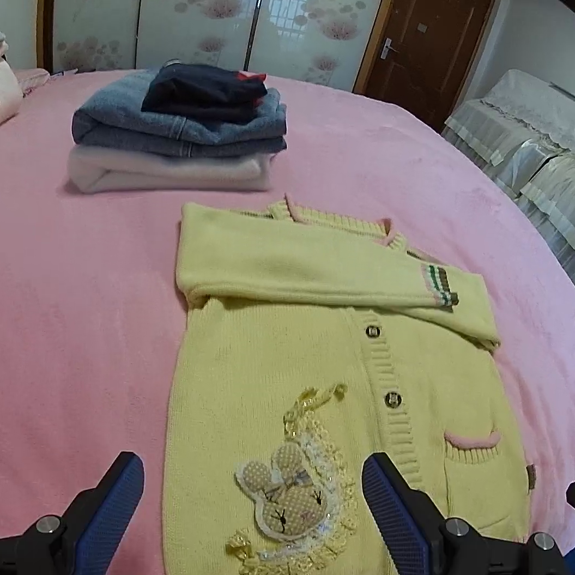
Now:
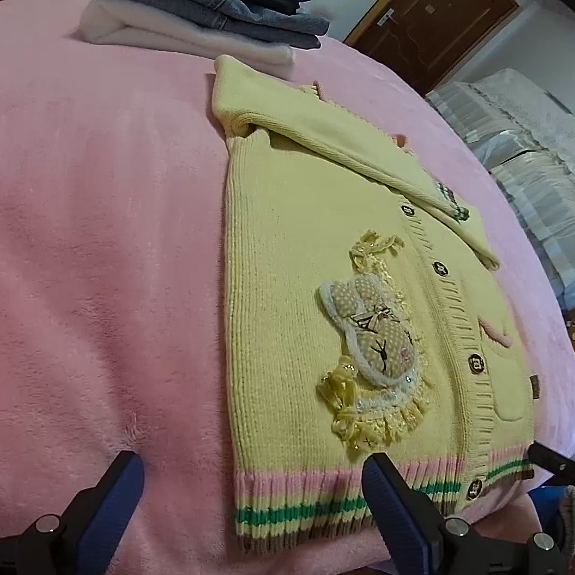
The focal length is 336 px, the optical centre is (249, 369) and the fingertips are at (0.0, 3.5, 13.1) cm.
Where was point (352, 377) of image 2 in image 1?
[244, 544]
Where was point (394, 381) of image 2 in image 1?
[297, 536]
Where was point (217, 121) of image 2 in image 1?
[179, 291]
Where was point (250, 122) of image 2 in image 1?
[203, 294]
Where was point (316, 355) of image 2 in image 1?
[229, 522]
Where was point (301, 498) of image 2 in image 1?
out of view
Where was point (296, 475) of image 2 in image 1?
out of view
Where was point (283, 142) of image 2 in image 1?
[238, 301]
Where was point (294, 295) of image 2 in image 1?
[215, 479]
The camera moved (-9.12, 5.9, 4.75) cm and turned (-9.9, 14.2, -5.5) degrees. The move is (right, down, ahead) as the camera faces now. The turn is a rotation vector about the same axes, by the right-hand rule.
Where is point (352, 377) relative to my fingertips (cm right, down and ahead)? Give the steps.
Match in image 1: (244, 544)
Lens distortion: significant, but it mostly cancels in the depth
With the camera's turn undone = (244, 544) rotated by (9.9, -14.2, 5.5) degrees = (148, 476)
Parallax in x = 148 - 352 = -204 px
Pixels from centre = 148 - 249 = -101 px
Depth = (focal length × move right - pixels from centre × move ahead) / parallax = (336 × (-9.12) - (-101) × 4.75) / (-204) = (-3064.32 - (-479.75)) / (-204) = -2584.57 / (-204) = 12.7 cm
Right of the camera = (x - centre x) × depth / focal length = (352 - 249) × 12.7 / 336 = 3.9 cm
Down from the camera = (y - centre y) × depth / focal length = (377 - 369) × 12.7 / 336 = 0.3 cm
From the fingertips = (right, down, depth) - fingertips = (3.9, 0.3, 12.7) - (0.0, 3.5, 13.1) = (3.9, -3.2, -0.4) cm
Between the fingers? no
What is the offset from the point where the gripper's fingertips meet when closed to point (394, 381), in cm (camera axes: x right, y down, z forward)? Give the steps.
Match in image 1: (297, 536)
Lens distortion: significant, but it mostly cancels in the depth
With the camera's turn undone = (297, 536) rotated by (9.9, -14.2, 5.5) degrees = (200, 468)
Parallax in x = 200 - 394 = -194 px
Pixels from centre = 200 - 249 = -49 px
Depth = (focal length × move right - pixels from centre × move ahead) / parallax = (336 × (-9.12) - (-49) × 4.75) / (-194) = (-3064.32 - (-232.75)) / (-194) = -2831.57 / (-194) = 14.6 cm
Right of the camera ≈ 6.7 cm
Down from the camera ≈ 0.5 cm
From the fingertips = (right, down, depth) - fingertips = (6.7, 0.5, 14.6) - (0.0, 3.5, 13.1) = (6.7, -3.0, 1.5) cm
Between the fingers? no
